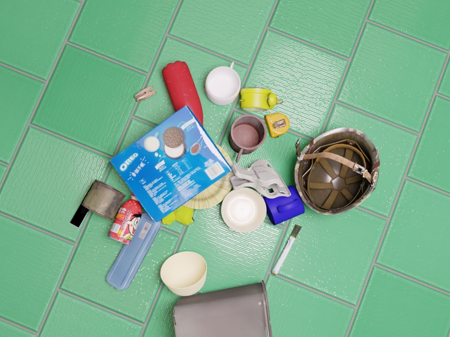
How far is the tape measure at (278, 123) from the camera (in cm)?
118.5
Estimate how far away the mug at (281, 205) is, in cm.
112.4
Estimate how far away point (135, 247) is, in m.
1.13
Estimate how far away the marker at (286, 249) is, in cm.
116.1
